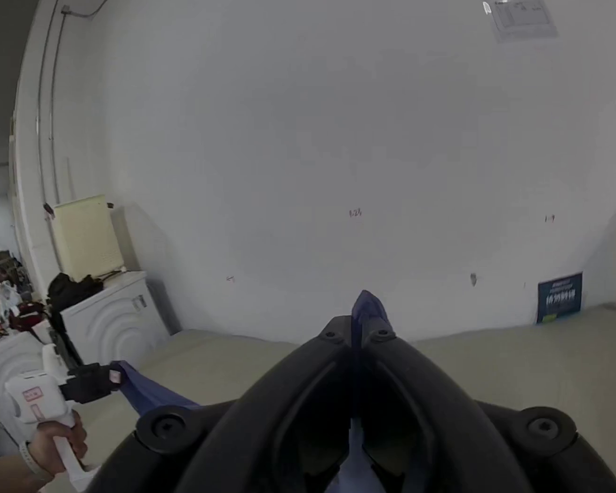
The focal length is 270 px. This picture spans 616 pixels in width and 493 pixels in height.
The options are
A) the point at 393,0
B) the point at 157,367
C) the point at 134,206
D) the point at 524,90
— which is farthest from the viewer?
the point at 134,206

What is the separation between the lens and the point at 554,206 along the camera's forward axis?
552 millimetres

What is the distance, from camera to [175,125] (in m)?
1.074

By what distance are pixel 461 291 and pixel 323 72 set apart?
0.842 m

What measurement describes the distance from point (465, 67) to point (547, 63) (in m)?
0.274

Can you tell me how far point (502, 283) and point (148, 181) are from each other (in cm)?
167.2

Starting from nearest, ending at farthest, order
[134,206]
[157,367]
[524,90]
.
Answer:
1. [524,90]
2. [157,367]
3. [134,206]

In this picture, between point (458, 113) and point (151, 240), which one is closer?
point (458, 113)

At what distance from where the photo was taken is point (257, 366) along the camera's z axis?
37.77 inches

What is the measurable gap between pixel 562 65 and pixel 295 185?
3.187ft

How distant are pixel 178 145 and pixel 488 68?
126.4cm

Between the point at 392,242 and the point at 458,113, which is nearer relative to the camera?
the point at 458,113

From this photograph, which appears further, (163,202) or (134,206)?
(134,206)

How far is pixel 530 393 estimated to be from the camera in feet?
1.402

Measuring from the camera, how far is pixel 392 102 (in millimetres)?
674

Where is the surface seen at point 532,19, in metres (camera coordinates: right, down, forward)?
(0.645, -0.665, 0.382)

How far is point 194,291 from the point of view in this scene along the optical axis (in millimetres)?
1359

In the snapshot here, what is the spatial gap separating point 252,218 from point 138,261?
43.44 inches

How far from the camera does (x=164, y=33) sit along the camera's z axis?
966 mm

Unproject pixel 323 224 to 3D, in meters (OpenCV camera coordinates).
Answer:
(0.052, -0.072, 0.896)

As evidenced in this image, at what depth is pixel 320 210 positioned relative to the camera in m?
0.885

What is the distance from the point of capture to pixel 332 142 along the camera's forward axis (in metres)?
0.793

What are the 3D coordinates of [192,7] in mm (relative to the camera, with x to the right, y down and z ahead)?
(-626, -1078, 857)
